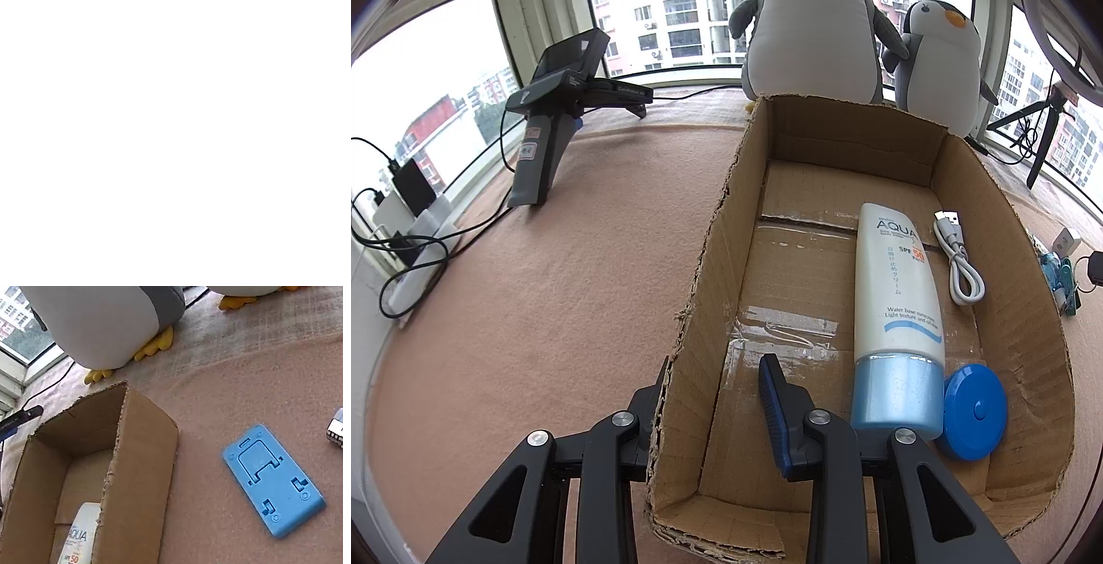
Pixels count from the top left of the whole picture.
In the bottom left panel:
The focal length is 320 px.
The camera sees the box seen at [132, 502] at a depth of 19.6cm.
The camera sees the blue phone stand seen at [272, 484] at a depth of 18.1cm.
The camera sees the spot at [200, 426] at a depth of 25.4cm.
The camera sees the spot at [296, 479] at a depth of 17.4cm.
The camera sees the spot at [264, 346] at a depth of 26.3cm.
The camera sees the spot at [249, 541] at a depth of 17.6cm.
